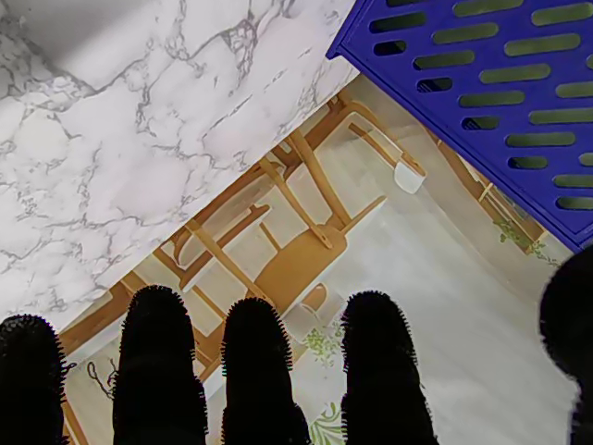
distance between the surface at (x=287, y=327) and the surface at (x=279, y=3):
16 in
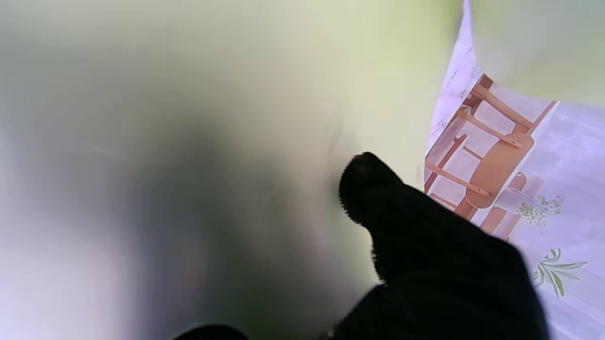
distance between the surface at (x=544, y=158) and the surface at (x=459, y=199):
7 in
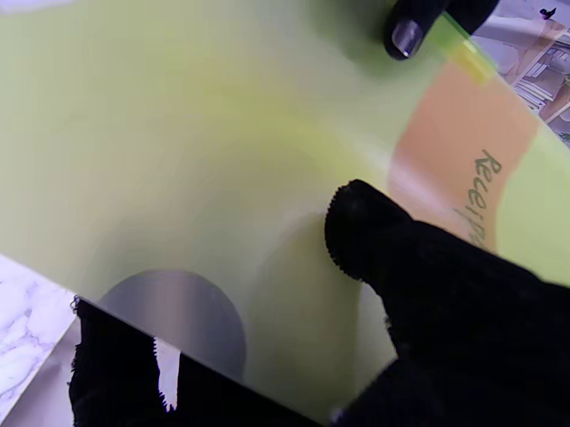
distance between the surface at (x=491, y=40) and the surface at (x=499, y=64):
3 in
